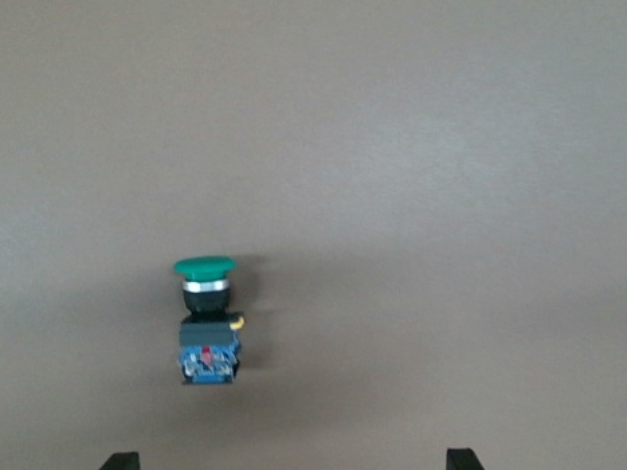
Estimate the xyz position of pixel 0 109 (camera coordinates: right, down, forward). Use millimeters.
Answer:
(-206, -82, 351)

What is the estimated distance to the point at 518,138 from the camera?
330 millimetres

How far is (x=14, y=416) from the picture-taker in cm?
36.1

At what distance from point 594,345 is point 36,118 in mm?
396

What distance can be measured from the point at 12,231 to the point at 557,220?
0.361 metres

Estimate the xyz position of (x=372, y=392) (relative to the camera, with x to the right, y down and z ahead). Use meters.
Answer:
(0.040, 0.107, 0.344)

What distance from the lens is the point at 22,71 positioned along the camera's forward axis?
34.9cm

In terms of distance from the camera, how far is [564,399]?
335 mm

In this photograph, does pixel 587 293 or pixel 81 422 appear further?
pixel 81 422

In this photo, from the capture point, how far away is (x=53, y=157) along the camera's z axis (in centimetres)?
35.1

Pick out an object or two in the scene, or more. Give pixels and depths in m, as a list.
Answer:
- button [207,324]: 0.325 m

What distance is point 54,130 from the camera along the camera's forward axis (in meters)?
0.350

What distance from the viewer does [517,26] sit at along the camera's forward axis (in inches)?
12.85

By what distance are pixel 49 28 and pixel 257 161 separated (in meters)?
0.159

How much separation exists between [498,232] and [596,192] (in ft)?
0.219

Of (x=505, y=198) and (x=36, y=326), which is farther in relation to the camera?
(x=36, y=326)

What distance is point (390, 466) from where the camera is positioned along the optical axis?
0.345 m
